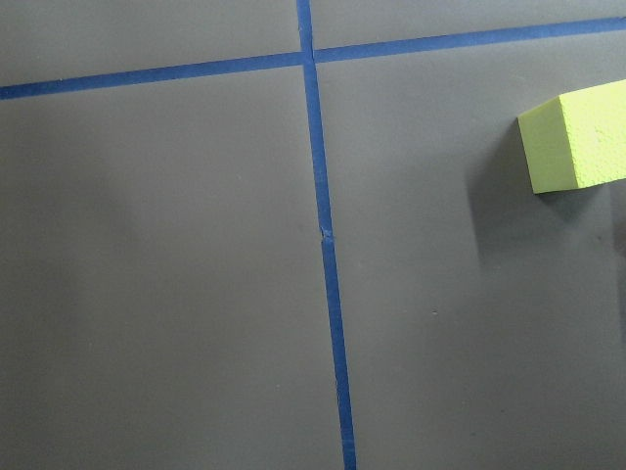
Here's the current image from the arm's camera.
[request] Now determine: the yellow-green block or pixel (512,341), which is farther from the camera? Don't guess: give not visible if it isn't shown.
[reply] pixel (512,341)
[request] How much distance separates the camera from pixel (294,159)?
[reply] 34.3 cm
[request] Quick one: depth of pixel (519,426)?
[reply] 35.5 cm
